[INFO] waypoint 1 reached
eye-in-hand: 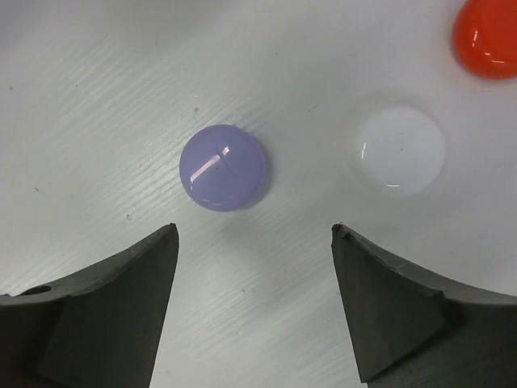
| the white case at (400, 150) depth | 0.159 meters. |
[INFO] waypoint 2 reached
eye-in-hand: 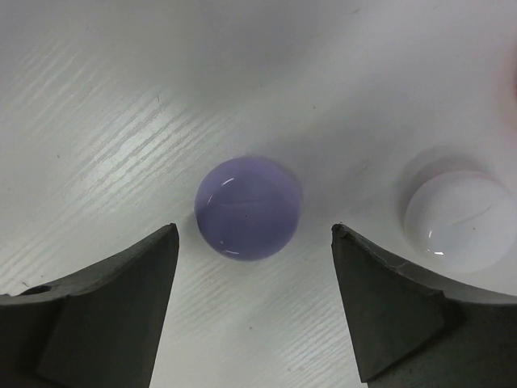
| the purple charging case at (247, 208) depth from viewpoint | 0.141 meters. |
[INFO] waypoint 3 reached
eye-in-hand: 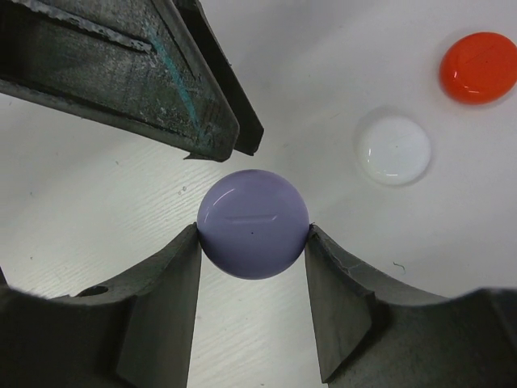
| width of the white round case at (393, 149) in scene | 0.047 meters. |
